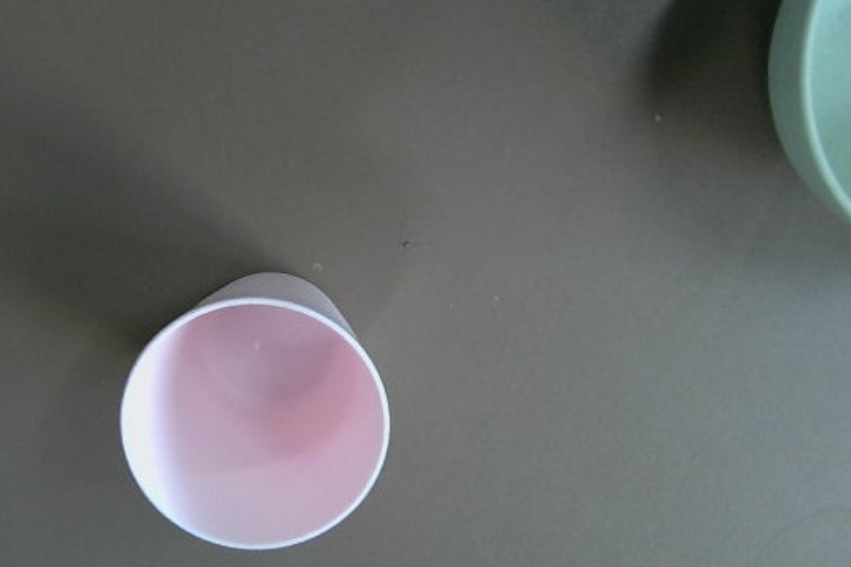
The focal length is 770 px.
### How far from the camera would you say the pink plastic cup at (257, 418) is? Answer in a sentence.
The pink plastic cup at (257, 418) is at a depth of 29.4 centimeters.

